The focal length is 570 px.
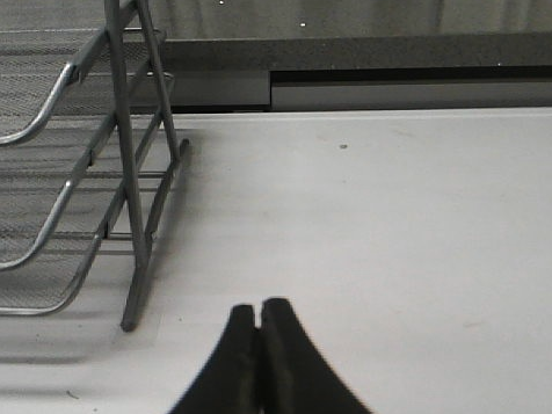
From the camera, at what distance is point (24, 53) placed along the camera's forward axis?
1.436ft

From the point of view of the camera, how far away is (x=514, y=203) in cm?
53.4

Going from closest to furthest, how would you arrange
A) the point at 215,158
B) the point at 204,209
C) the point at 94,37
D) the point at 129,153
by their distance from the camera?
the point at 94,37 < the point at 129,153 < the point at 204,209 < the point at 215,158

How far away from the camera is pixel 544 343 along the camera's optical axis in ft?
1.30

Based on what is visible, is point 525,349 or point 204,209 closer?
point 525,349

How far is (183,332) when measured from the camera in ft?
1.35

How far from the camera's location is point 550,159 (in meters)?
0.60

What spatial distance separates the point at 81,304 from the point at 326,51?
1.286ft

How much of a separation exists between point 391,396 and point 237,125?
398 mm

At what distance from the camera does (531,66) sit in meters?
0.66

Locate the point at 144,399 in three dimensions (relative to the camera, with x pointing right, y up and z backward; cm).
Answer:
(-8.4, -12.2, -36.6)

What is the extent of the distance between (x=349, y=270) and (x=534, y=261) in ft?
0.48

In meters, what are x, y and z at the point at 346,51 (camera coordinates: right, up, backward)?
(0.080, 0.178, -0.653)

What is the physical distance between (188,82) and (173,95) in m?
0.03

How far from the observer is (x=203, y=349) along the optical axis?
398 mm

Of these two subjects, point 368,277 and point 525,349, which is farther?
point 368,277

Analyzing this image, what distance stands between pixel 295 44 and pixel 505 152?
0.26 m

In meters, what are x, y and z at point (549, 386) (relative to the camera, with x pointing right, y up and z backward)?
(0.169, -0.111, -0.368)

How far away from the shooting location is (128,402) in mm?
363

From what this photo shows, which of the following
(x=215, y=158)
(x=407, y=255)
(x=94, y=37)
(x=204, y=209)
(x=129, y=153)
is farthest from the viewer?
(x=215, y=158)

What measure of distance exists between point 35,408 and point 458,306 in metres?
0.30

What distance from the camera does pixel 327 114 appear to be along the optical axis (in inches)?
27.41

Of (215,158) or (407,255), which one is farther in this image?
(215,158)
